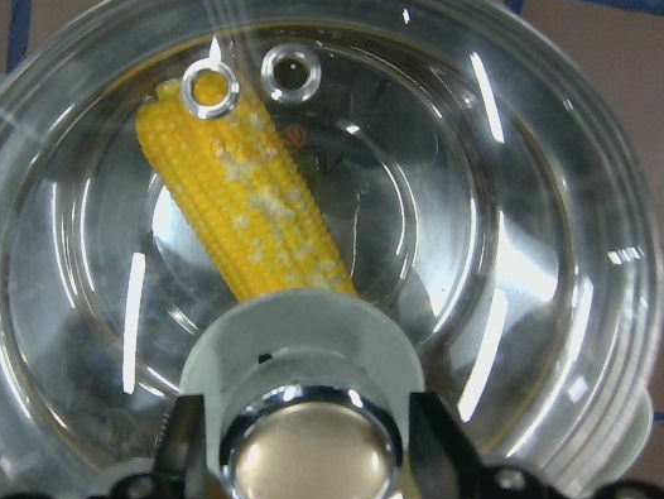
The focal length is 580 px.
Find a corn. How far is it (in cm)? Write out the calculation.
Pixel: (230, 174)
Edges: (191, 224), (295, 168)
Span in pixels = sqrt((295 - 191)**2 + (224 - 168)**2) = 118 px
Real span ~ 4.8 cm
Distance = focal length * real span / span in pixels = 580 * 4.8 / 118 = 23.6 cm
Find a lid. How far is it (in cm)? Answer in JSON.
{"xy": [468, 173], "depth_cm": 25.5}
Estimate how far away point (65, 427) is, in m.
0.228
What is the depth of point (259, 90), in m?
0.221
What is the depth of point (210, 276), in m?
0.291
